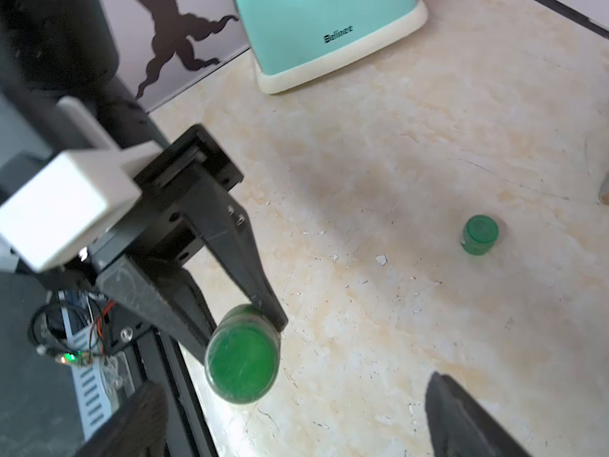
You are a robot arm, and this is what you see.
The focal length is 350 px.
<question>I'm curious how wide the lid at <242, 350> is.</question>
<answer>about 1.3 in</answer>
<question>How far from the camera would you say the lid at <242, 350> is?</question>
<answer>about 6.0 in</answer>
